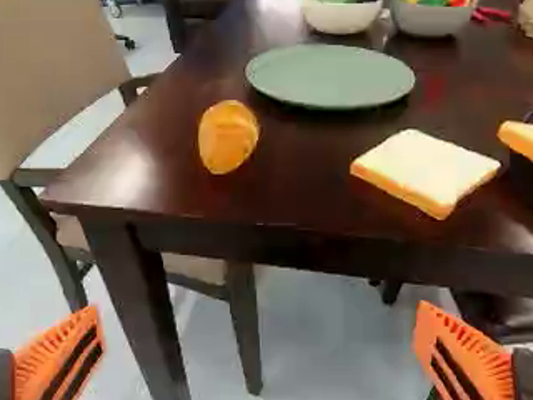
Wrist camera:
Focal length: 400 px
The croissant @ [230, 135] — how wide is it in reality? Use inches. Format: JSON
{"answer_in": 2.7}
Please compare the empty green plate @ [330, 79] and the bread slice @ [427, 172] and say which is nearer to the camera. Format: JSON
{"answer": "bread slice"}
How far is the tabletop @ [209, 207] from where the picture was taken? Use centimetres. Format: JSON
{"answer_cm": 38.2}
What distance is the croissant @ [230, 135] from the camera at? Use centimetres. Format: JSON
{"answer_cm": 42.1}
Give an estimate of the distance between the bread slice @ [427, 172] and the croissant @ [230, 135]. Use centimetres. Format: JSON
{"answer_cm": 20.4}
